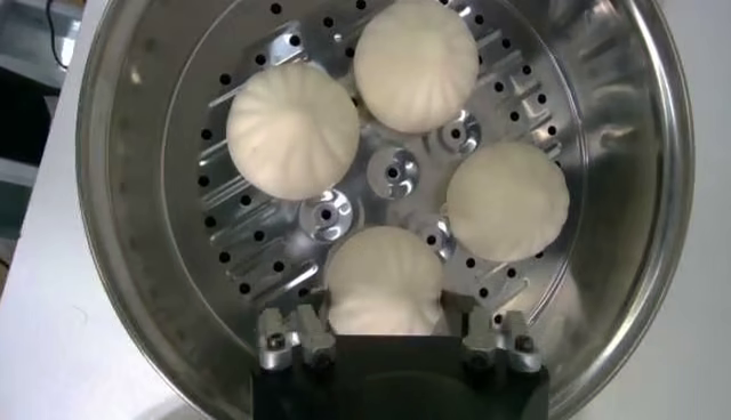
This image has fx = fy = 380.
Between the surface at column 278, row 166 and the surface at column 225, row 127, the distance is 2.2 inches.
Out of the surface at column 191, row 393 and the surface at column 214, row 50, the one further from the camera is the surface at column 214, row 50.
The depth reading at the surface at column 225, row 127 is 9.0 inches.
